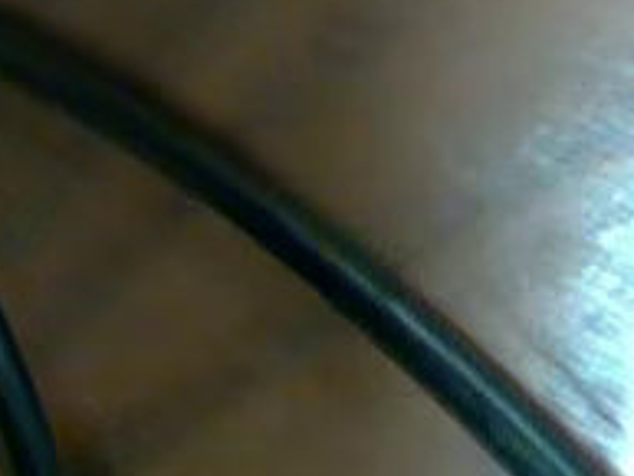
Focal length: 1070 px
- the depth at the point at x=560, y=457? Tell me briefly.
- Maybe 9.1 cm.
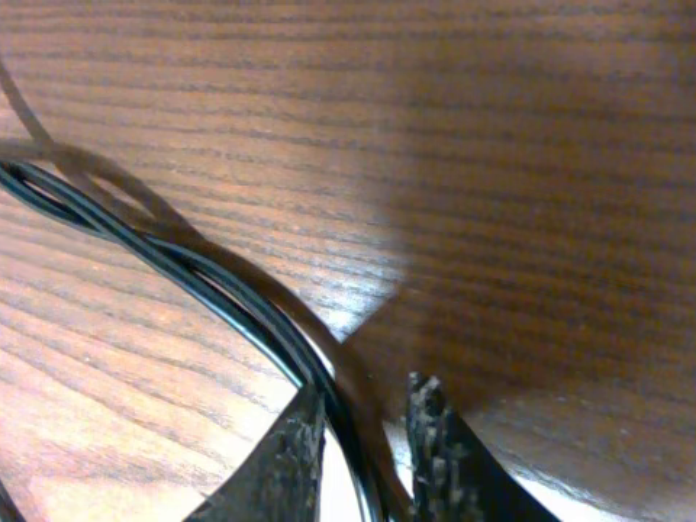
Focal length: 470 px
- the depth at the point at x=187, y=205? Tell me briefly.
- Maybe 10.7 cm.
